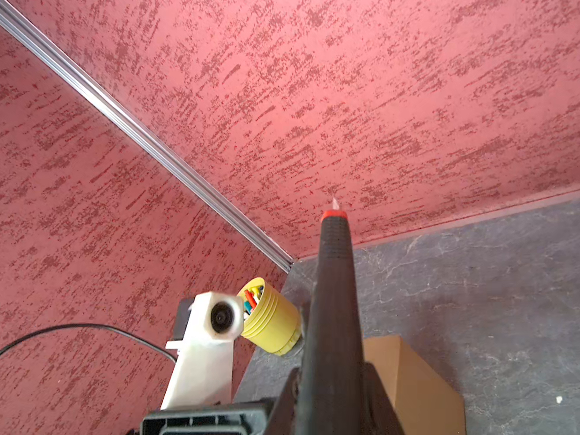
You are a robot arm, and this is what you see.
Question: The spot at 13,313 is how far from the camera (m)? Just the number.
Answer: 0.616

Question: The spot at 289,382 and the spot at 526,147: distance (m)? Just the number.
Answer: 0.519

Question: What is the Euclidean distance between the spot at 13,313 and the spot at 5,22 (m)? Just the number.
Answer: 0.554

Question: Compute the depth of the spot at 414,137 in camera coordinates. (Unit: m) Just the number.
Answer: 0.491

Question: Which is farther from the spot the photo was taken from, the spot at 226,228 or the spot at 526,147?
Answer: spot at 226,228

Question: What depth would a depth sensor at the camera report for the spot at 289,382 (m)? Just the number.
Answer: 0.088

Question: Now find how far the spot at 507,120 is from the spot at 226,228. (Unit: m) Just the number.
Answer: 0.735

